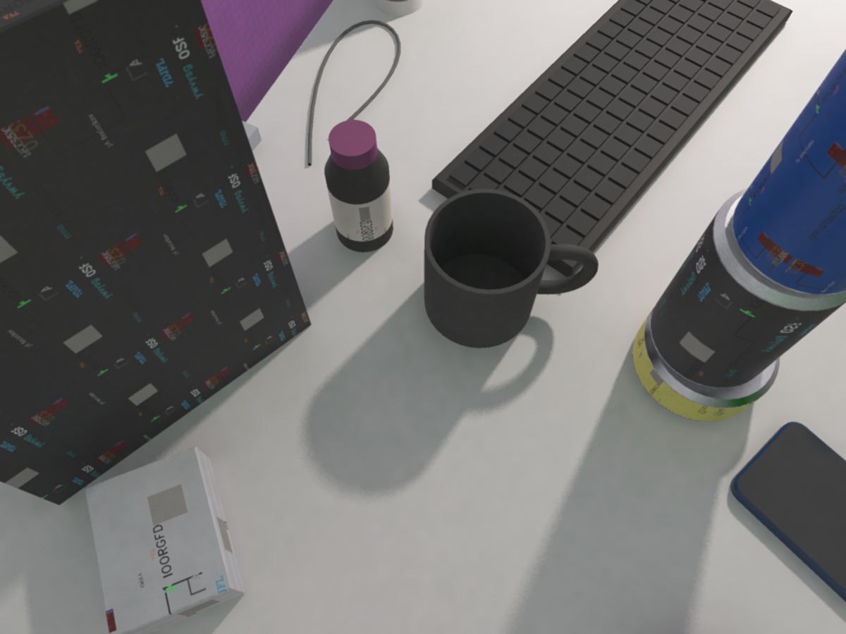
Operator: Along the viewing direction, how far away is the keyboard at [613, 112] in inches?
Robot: The camera is 21 inches from the keyboard at [613, 112].
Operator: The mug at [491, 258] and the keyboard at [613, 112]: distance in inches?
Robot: My estimate is 7 inches.
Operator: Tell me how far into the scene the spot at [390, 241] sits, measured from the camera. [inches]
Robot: Looks like 19 inches.
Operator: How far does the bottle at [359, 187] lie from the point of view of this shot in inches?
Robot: Somewhere near 17 inches.
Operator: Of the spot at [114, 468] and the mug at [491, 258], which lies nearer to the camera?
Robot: Pretty sure it's the spot at [114, 468].
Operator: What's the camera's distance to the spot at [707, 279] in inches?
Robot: Estimated at 13 inches.
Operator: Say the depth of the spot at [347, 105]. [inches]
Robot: Roughly 22 inches.
